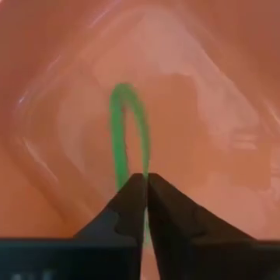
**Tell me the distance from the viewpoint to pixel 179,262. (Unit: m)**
0.069

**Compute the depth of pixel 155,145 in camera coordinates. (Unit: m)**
0.132

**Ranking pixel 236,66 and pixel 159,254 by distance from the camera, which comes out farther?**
pixel 236,66

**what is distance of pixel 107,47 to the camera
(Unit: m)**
0.126

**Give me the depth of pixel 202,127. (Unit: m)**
0.129

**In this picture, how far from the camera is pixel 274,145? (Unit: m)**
0.130

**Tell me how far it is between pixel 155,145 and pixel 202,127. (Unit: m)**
0.025

